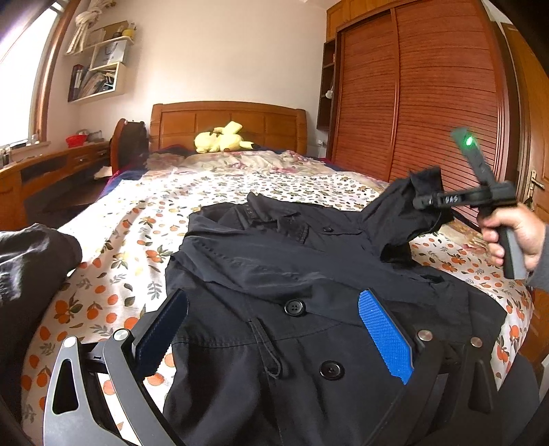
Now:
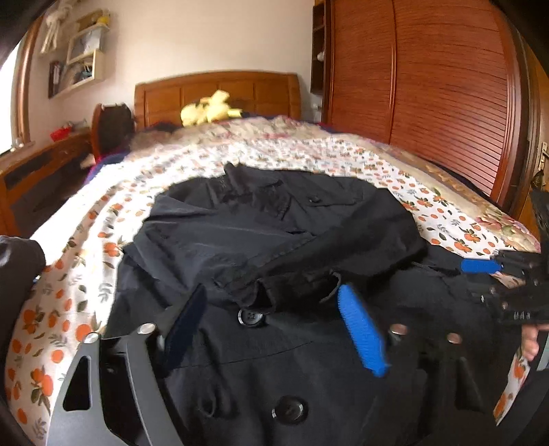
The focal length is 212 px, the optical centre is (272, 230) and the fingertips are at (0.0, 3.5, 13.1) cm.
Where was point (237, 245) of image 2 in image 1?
[273, 260]
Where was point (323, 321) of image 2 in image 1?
[346, 310]
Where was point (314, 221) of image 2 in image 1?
[329, 246]
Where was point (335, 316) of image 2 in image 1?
[355, 309]
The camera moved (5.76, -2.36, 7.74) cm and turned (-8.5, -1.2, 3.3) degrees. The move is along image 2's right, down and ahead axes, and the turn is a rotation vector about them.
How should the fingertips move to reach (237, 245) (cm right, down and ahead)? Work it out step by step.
Match in image 1: (273, 260)
Lens distortion: small
With the camera's turn undone = (273, 260) rotated by (8.5, 1.2, -3.3) degrees = (278, 228)
Parallax in x = 278 - 237 = 41 px
Pixels from centre = 278 - 272 = 6 px
Depth = (focal length * move right - pixels from centre * move ahead) / parallax = (212 * 5.76 - 6 * 7.74) / 41 = (1221.12 - 46.44) / 41 = 1174.68 / 41 = 28.7 cm
Right of the camera = (x - centre x) * depth / focal length = (237 - 272) * 28.7 / 212 = -4.7 cm
Down from the camera = (y - centre y) * depth / focal length = (245 - 230) * 28.7 / 212 = 2.0 cm
From the fingertips = (right, down, depth) - fingertips = (-4.7, 2.0, 28.7) - (0.0, 3.5, 13.1) = (-4.7, -1.5, 15.6) cm
Is that point where the fingertips would close? no
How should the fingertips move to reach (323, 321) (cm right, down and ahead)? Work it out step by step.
Match in image 1: (346, 310)
Lens distortion: small
With the camera's turn undone = (346, 310) rotated by (8.5, 1.2, -3.3) degrees = (351, 272)
Parallax in y = 272 - 321 = -49 px
Pixels from centre = 272 - 230 = 42 px
Depth = (focal length * move down - pixels from centre * move ahead) / parallax = (212 * (-2.36) - 42 * 7.74) / (-49) = (-500.32 - 325.08) / (-49) = -825.4 / (-49) = 16.8 cm
Right of the camera: about 4.4 cm
Down from the camera: about 7.9 cm
From the fingertips = (right, down, depth) - fingertips = (4.4, 7.9, 16.8) - (0.0, 3.5, 13.1) = (4.4, 4.4, 3.7) cm
Is that point where the fingertips would close? no
